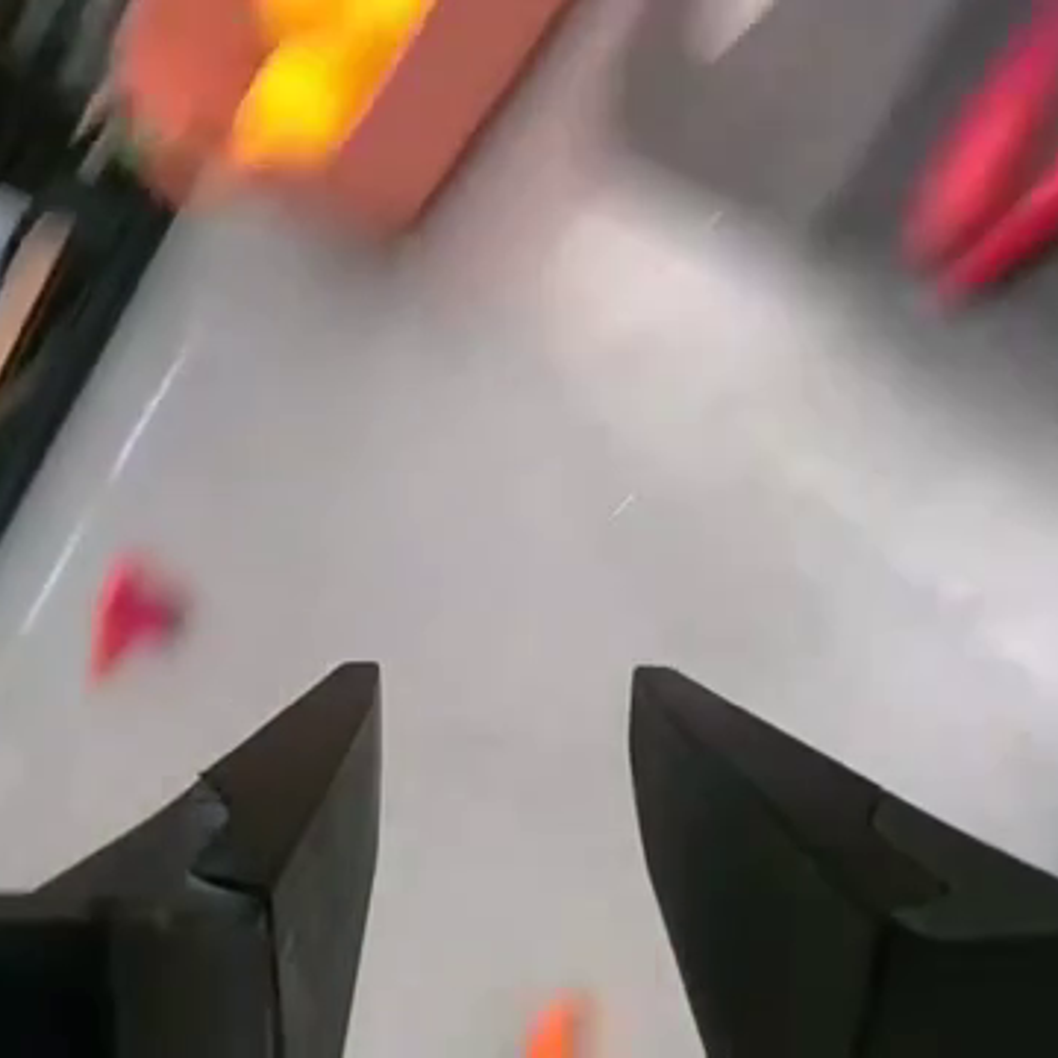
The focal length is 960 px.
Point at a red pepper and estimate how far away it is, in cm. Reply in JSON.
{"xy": [971, 186], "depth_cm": 20.5}
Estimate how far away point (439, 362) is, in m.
0.333
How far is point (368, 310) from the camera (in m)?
0.367
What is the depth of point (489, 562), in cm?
29.9
